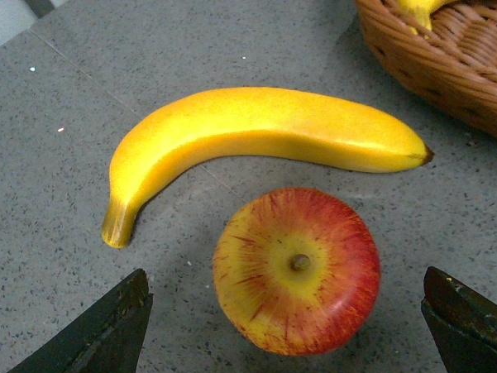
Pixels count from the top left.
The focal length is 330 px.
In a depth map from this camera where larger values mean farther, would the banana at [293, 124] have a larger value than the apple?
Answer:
yes
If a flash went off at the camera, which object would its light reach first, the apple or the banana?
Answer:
the apple
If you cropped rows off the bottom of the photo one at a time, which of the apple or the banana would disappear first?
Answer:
the apple
